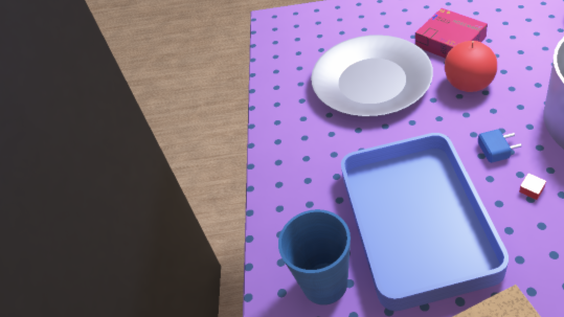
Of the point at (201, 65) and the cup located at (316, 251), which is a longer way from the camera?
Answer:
The point at (201, 65).
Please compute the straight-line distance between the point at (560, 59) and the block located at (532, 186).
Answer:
Around 0.180 meters.
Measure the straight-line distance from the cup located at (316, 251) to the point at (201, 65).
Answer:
Around 1.772 meters.
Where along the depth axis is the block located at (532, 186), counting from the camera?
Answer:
Around 0.618 meters.
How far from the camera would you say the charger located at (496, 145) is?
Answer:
Around 0.656 meters.
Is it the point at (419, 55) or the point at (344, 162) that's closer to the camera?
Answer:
The point at (344, 162).
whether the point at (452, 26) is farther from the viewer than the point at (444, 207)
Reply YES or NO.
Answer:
YES.
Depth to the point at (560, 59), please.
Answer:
Around 0.668 meters.
